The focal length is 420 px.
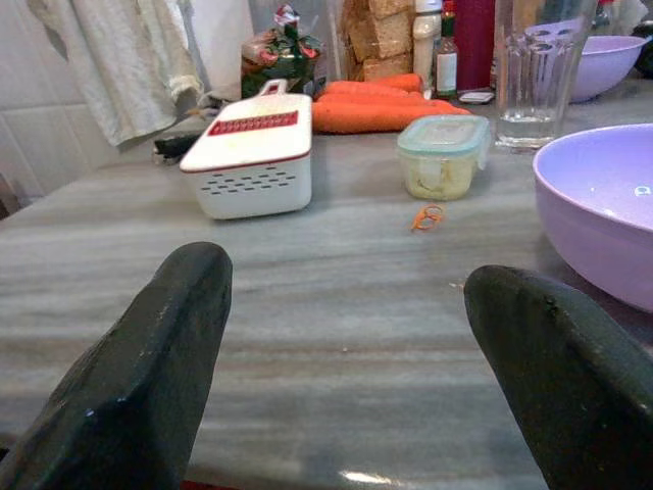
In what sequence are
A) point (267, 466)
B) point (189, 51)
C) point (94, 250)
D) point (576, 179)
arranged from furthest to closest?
point (189, 51), point (94, 250), point (576, 179), point (267, 466)

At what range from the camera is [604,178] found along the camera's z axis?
24.6 centimetres

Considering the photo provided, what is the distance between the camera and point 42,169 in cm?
102.3

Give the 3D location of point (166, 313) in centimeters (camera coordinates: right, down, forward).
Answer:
(-2.7, 1.2, 6.8)

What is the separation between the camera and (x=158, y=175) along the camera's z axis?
1.555 ft

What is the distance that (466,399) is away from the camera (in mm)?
174

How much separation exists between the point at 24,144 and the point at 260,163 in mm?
981

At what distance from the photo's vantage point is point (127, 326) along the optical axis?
0.07m

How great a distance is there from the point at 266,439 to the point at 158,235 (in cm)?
22.6

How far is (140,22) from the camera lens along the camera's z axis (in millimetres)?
721

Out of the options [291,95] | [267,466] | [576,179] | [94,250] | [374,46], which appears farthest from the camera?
[374,46]

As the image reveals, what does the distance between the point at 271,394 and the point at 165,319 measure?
0.444 feet

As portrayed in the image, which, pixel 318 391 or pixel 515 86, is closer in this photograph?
pixel 318 391

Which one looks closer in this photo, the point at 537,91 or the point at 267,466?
the point at 267,466

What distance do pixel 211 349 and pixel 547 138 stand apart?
1.302ft

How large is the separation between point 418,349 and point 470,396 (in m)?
0.03

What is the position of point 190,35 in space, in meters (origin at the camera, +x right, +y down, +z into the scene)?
(-0.256, -0.382, 0.751)

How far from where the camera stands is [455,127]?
1.122ft

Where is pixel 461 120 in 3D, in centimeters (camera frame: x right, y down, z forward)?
(11.3, -10.6, 35.4)

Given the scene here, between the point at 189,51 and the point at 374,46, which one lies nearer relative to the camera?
the point at 374,46

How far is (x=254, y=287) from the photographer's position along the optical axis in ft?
0.86

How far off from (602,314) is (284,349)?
16.5cm

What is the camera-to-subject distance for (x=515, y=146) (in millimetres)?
393
